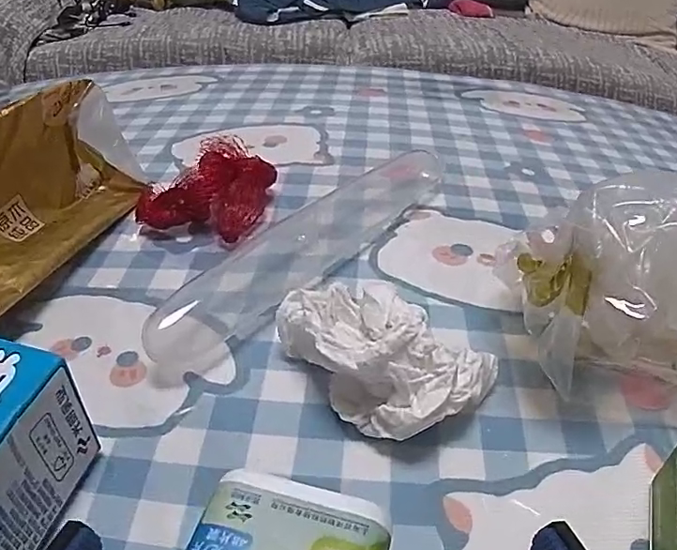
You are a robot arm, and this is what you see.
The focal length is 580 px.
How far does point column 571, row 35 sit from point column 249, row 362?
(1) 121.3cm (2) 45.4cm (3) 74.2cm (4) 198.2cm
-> (1)
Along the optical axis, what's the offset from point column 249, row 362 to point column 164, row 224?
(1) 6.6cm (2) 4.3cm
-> (1)
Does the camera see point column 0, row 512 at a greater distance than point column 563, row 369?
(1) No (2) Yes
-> (1)
